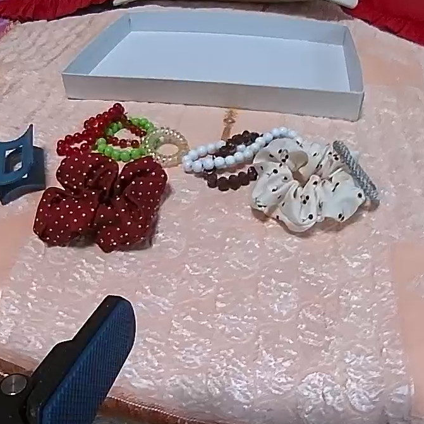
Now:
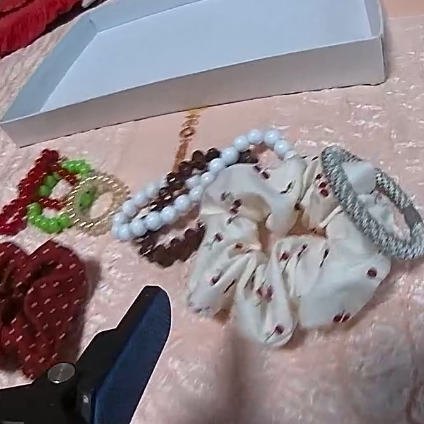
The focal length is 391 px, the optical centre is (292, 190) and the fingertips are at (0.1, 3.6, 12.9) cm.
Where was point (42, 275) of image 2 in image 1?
[141, 176]
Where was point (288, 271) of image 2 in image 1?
[317, 190]
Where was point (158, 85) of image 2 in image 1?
[207, 84]
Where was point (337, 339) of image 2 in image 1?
[331, 235]
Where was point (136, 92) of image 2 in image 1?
[189, 84]
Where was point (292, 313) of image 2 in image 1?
[319, 209]
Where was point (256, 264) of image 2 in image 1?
[297, 186]
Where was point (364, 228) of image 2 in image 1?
[357, 176]
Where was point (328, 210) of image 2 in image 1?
[335, 169]
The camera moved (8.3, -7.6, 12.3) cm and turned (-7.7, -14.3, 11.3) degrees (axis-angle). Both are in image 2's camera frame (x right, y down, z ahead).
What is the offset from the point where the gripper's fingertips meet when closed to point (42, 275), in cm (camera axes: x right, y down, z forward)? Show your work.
Same point in image 1: (141, 176)
Lens distortion: too large to triangulate
Depth ≈ 17.0 cm
Right of the camera ≈ -13.0 cm
Down from the camera ≈ 4.5 cm
Offset = (right, down, depth) − fingertips = (-13.0, 4.5, 17.0) − (0.1, 3.6, 12.9) = (-13.1, 0.9, 4.1) cm
Would the fingertips close on that exact spot? no
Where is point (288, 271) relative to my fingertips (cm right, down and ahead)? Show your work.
Same point in image 1: (317, 190)
Lens distortion: small
Corrected for the turn = (317, 190) rotated by (7.7, 14.3, -11.3) degrees = (413, 121)
Shift in y = 121 − 271 = -150 px
Pixels from centre = 121 − 190 = -69 px
Depth = (focal length × move down − pixels from centre × move ahead) / shift = (391 × (-7.6) − (-69) × 12.3) / (-150) = (-2971.6 − (-848.7)) / (-150) = -2122.9 / (-150) = 14.2 cm
Right of the camera = (x − centre x) × depth / focal length = (288 − 292) × 14.2 / 391 = -0.1 cm
Down from the camera = (y − centre y) × depth / focal length = (271 − 190) × 14.2 / 391 = 2.9 cm
Offset = (right, down, depth) − fingertips = (-0.1, 2.9, 14.2) − (0.1, 3.6, 12.9) = (-0.2, -0.7, 1.3) cm
Would the fingertips close on that exact spot? maybe
